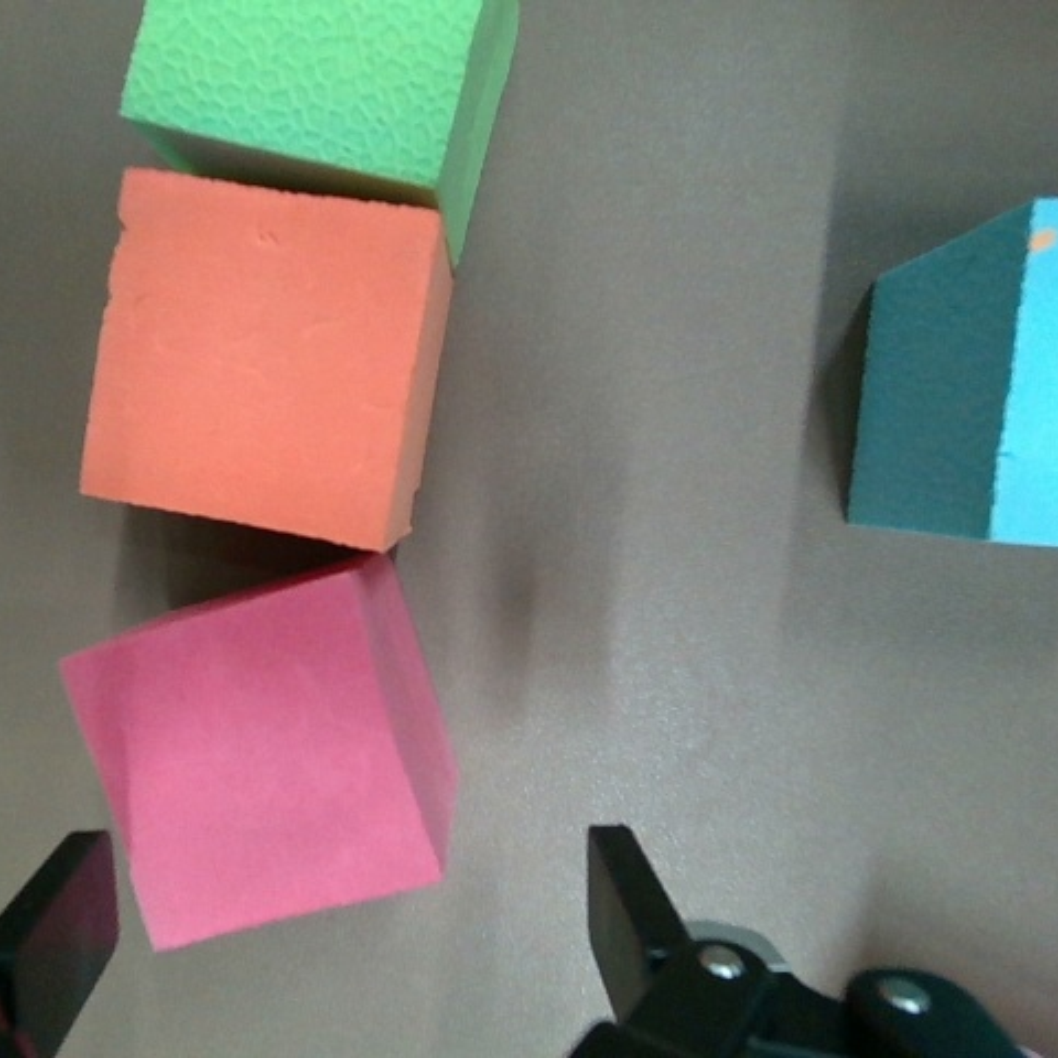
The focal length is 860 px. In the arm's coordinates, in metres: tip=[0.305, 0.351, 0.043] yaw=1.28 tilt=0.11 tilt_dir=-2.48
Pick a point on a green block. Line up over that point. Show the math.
Green block: pixel (316, 89)
Spot straight below the gripper: (351, 842)
Offset right in the picture ≈ -0.004 m
Offset up in the picture ≈ 0.139 m
Picture right, in the arm's axes = (cos(yaw), sin(yaw)) = (cos(1.28), sin(1.28)) = (0.287, 0.958)
Picture up, in the arm's axes = (-sin(yaw), cos(yaw)) = (-0.958, 0.287)
Move = offset right × picture right + offset up × picture up = -0.004 × (0.287, 0.958) + 0.139 × (-0.958, 0.287) = (-0.134, 0.036) m
Goal = tip + move = (0.305, 0.351) + (-0.134, 0.036) = (0.171, 0.387) m
Length of the move = √((-0.134)² + 0.036²) = 0.139 m
Lined up already (within 0.02 m)? 0.139 ≥ 0.02, so no
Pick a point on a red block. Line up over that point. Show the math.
Red block: pixel (263, 750)
Spot straight below the gripper: (351, 842)
Offset right in the picture ≈ -0.014 m
Offset up in the picture ≈ 0.022 m
Picture right, in the arm's axes = (cos(yaw), sin(yaw)) = (cos(1.28), sin(1.28)) = (0.287, 0.958)
Picture up, in the arm's axes = (-sin(yaw), cos(yaw)) = (-0.958, 0.287)
Move = offset right × picture right + offset up × picture up = -0.014 × (0.287, 0.958) + 0.022 × (-0.958, 0.287) = (-0.025, -0.007) m
Goal = tip + move = (0.305, 0.351) + (-0.025, -0.007) = (0.280, 0.344) m
Length of the move = √((-0.025)² + (-0.007)²) = 0.026 m
Lined up already (within 0.02 m)? 0.026 ≥ 0.02, so no
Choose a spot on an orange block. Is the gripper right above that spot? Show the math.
Orange block: pixel (263, 389)
Spot straight below the gripper: (351, 842)
Offset right in the picture ≈ -0.014 m
Offset up in the picture ≈ 0.087 m
Picture right, in the arm's axes = (cos(yaw), sin(yaw)) = (cos(1.28), sin(1.28)) = (0.287, 0.958)
Picture up, in the arm's axes = (-sin(yaw), cos(yaw)) = (-0.958, 0.287)
Move = offset right × picture right + offset up × picture up = -0.014 × (0.287, 0.958) + 0.087 × (-0.958, 0.287) = (-0.087, 0.012) m
Goal = tip + move = (0.305, 0.351) + (-0.087, 0.012) = (0.218, 0.363) m
Length of the move = √((-0.087)² + 0.012²) = 0.088 m
Lined up (within 0.02 m)? 0.088 ≥ 0.02, so no
